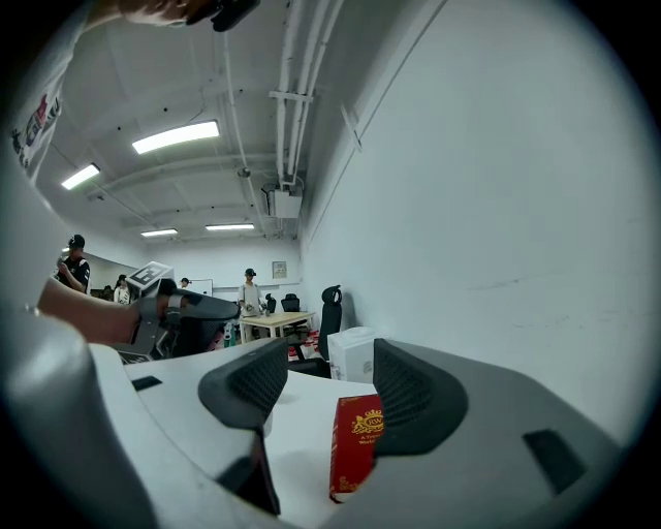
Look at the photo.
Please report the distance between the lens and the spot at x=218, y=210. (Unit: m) About 3.516m.
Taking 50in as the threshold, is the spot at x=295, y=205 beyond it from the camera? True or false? True.
